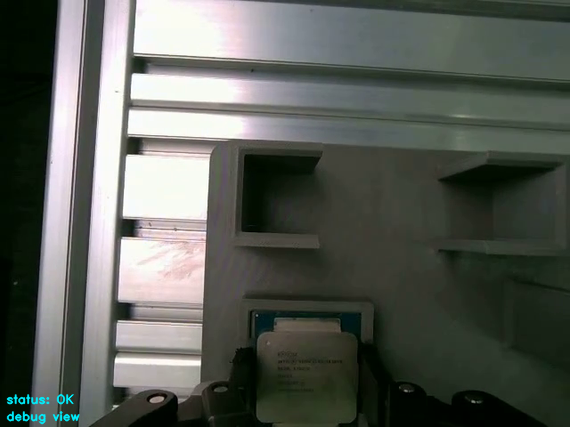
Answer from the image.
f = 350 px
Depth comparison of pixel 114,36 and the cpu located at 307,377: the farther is pixel 114,36.
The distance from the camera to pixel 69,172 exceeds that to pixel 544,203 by 32 mm.
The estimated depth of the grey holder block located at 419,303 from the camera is 165 mm.
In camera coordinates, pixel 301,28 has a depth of 173 mm.
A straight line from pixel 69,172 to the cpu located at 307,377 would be 144 mm long.
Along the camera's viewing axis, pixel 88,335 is 166 mm out.
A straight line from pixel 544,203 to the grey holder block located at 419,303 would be 66 mm long.
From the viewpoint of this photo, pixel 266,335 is 147 mm away.
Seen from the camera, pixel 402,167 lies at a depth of 167 mm.
